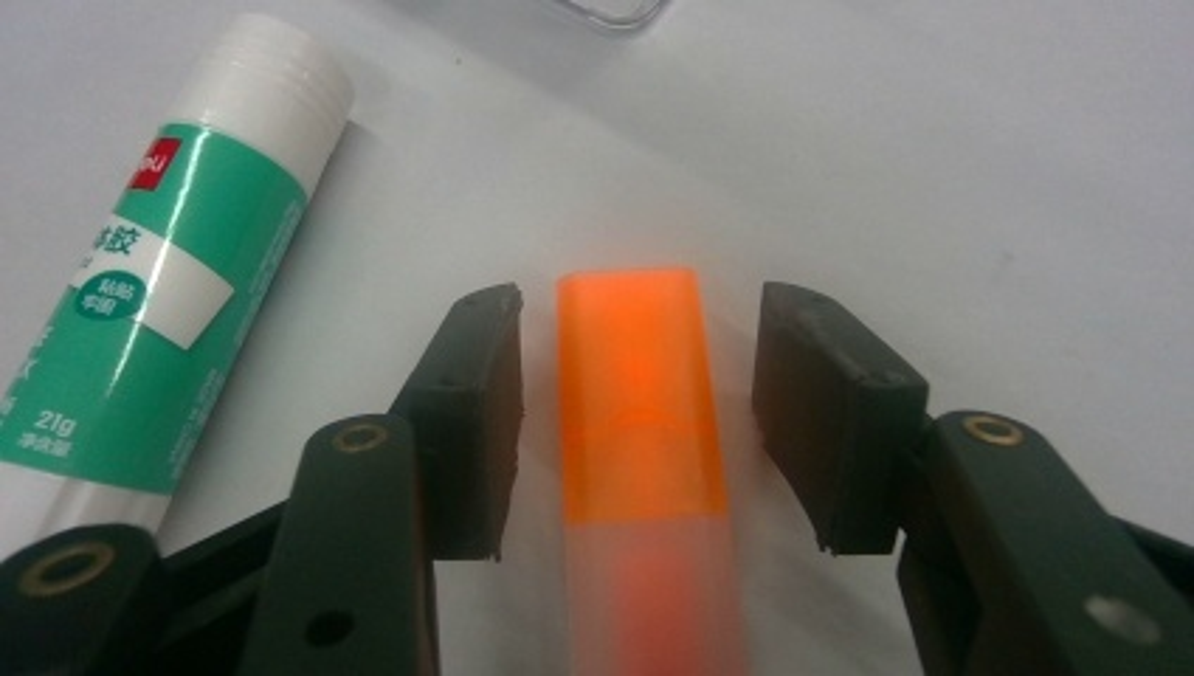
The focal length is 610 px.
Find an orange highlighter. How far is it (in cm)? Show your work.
Location: (651, 584)
Opposite edges: (564, 479), (722, 470)
Apparent span = sqrt((722 - 564)**2 + (479 - 470)**2) = 158 px
Real span ~ 2.3 cm
Distance = focal length * real span / apparent span = 610 * 2.3 / 158 = 8.9 cm
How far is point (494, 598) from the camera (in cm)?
10.0
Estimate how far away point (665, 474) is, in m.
0.09
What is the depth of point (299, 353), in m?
0.11
